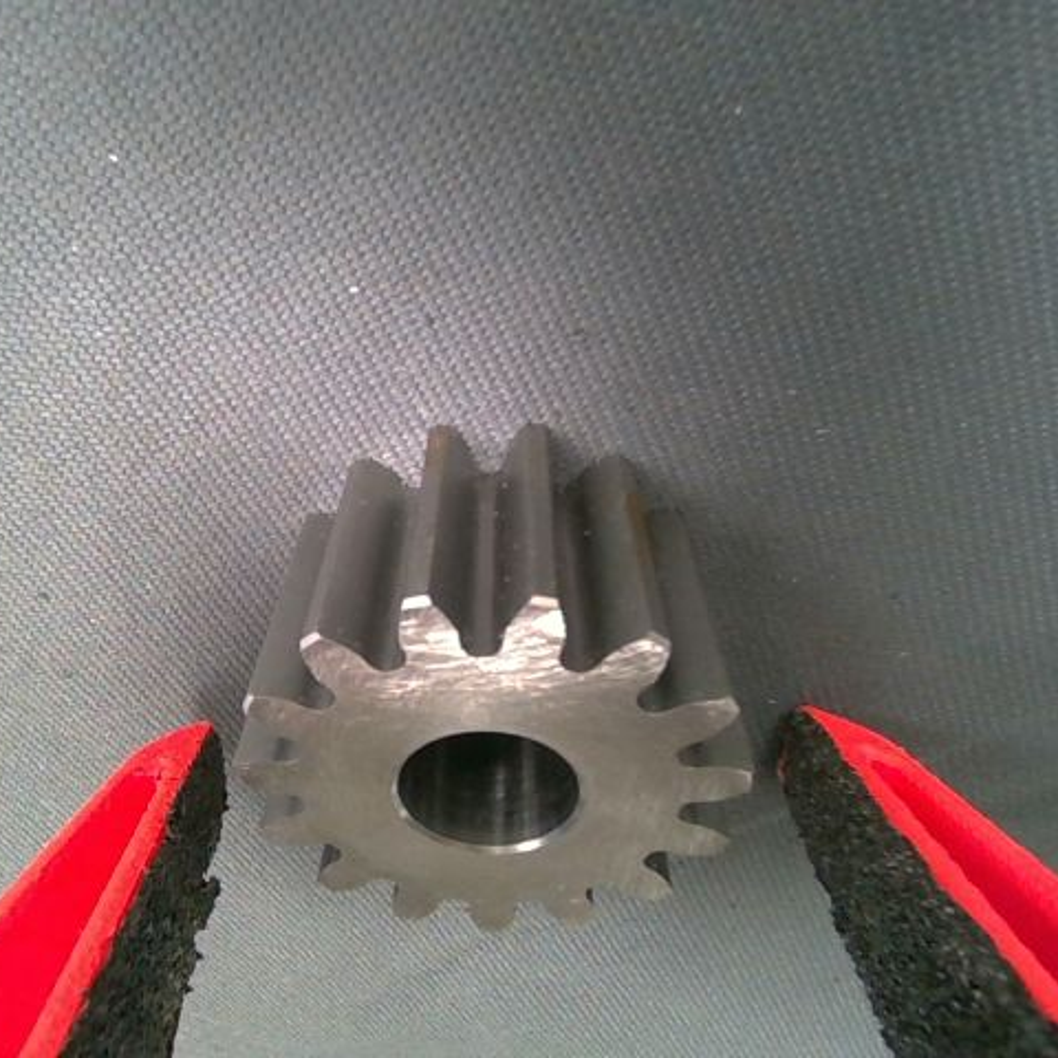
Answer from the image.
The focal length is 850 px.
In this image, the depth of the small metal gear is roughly 6.8 cm.
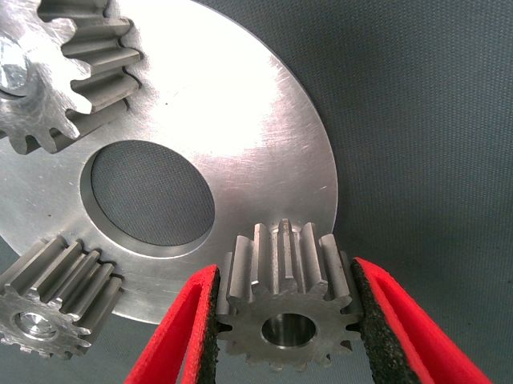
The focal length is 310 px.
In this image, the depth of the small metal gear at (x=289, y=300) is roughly 7.8 cm.
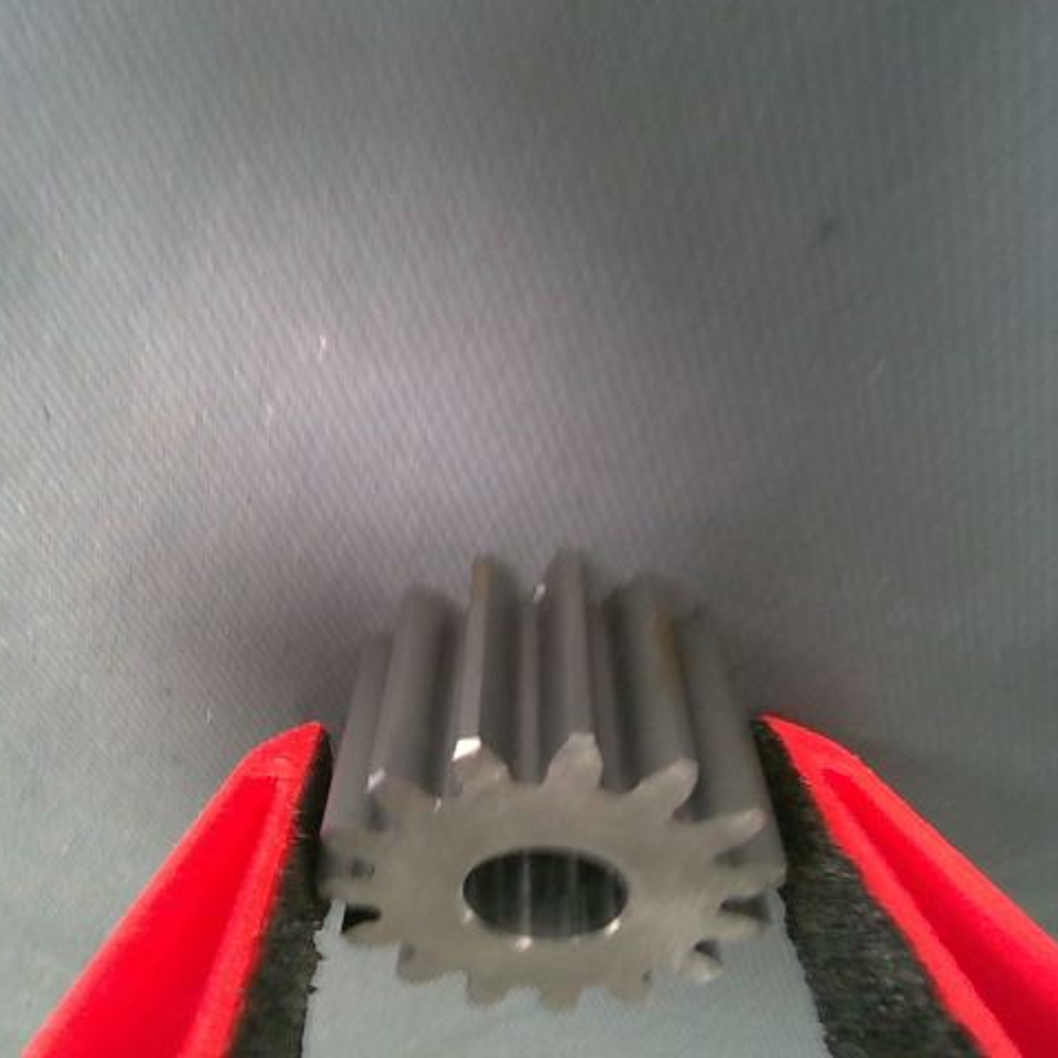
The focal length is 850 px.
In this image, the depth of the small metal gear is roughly 7.2 cm.
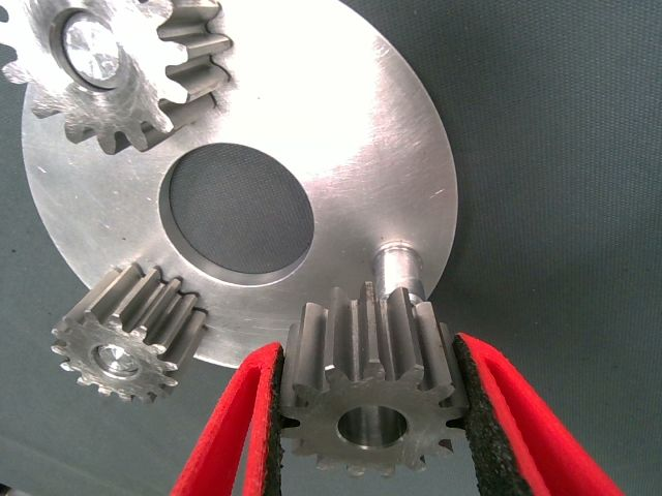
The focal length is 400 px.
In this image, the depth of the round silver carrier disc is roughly 10.4 cm.
